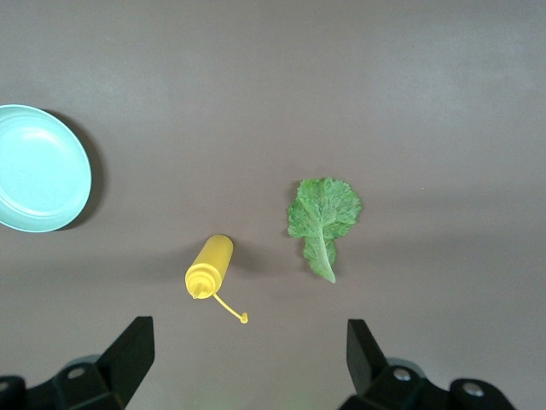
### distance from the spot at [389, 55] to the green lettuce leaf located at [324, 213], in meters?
0.260 m.

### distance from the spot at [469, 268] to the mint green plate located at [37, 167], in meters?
0.746 m.

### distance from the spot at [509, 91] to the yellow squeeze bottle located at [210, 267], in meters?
0.525 m.

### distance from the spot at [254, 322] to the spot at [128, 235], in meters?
0.270 m.

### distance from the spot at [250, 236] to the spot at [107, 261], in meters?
0.255 m.

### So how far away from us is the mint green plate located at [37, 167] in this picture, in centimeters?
52.7 cm.

